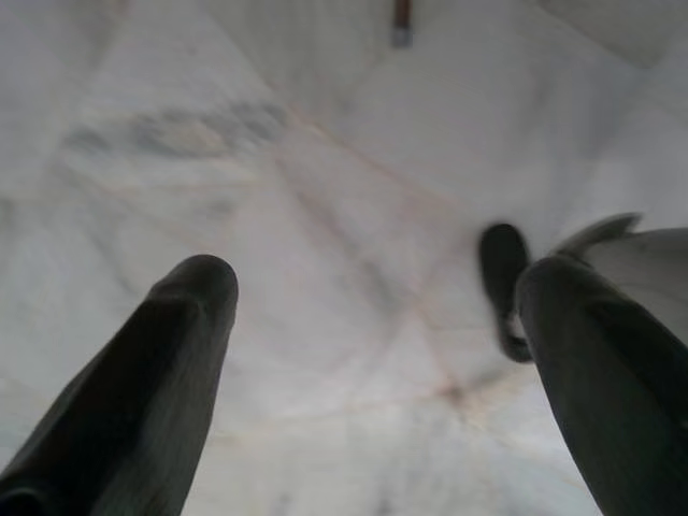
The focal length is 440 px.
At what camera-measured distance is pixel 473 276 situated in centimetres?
58.5

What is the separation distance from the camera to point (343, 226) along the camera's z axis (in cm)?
60.3

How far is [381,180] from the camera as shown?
0.589 meters

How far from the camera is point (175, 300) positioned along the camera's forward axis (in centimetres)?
7.5

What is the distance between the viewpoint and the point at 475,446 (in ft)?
1.972

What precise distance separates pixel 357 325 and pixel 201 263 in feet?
1.743

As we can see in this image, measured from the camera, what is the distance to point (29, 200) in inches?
30.42

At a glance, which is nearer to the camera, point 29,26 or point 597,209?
point 597,209

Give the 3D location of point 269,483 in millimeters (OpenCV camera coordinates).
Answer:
(-119, 346, 659)

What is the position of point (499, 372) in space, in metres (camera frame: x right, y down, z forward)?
(0.208, 0.157, 0.589)

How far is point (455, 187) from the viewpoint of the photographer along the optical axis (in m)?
0.577

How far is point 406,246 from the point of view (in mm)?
593

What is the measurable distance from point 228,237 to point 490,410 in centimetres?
44.4

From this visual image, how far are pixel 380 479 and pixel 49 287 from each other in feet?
2.146

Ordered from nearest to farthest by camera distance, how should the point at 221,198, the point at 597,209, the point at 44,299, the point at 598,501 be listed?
the point at 598,501, the point at 597,209, the point at 221,198, the point at 44,299

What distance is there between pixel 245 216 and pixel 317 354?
0.736ft

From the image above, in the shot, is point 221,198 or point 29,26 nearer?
point 221,198

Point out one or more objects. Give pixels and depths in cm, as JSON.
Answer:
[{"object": "floor", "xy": [321, 161], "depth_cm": 59.8}]
